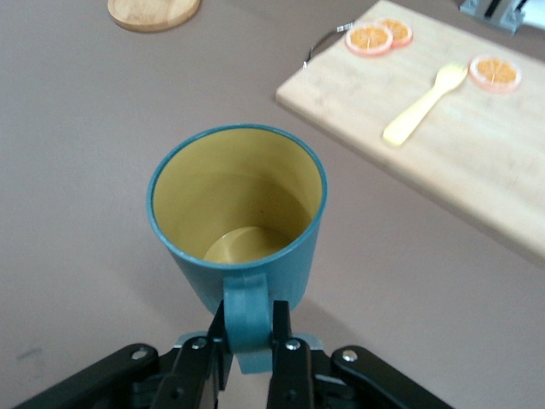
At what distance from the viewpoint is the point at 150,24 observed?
0.474 m

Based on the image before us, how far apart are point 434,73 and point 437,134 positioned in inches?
3.79

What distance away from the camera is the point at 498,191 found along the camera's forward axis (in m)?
0.322

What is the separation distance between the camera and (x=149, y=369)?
10.8 cm

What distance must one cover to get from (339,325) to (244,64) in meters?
0.344

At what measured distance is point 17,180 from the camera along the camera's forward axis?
0.365m

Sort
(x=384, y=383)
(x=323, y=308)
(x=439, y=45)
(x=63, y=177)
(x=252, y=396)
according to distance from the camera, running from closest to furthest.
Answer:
(x=384, y=383)
(x=252, y=396)
(x=323, y=308)
(x=63, y=177)
(x=439, y=45)

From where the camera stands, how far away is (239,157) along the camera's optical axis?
19.0cm

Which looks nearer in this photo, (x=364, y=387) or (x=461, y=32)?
(x=364, y=387)

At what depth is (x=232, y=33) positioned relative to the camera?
0.473 m

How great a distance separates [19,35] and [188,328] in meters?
0.504

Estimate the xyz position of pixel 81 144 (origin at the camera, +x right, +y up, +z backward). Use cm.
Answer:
(-22.2, 6.9, -38.7)

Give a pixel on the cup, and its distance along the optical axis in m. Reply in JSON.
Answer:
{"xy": [238, 212], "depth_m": 0.225}

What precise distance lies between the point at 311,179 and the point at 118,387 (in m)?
0.121

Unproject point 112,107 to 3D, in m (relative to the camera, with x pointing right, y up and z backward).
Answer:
(-0.198, 0.120, -0.413)

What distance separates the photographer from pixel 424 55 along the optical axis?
16.33 inches

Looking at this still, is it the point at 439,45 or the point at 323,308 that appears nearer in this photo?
the point at 323,308

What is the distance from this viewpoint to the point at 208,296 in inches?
6.52
